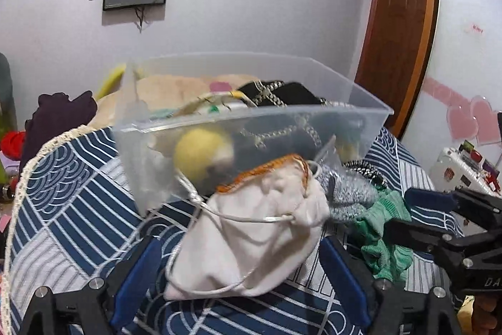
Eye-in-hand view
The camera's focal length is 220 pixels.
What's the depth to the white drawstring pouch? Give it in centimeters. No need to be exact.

10 centimeters.

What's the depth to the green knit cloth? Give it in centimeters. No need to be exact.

12 centimeters.

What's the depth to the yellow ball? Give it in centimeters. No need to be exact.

13 centimeters.

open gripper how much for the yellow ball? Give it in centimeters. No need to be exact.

4 centimeters.

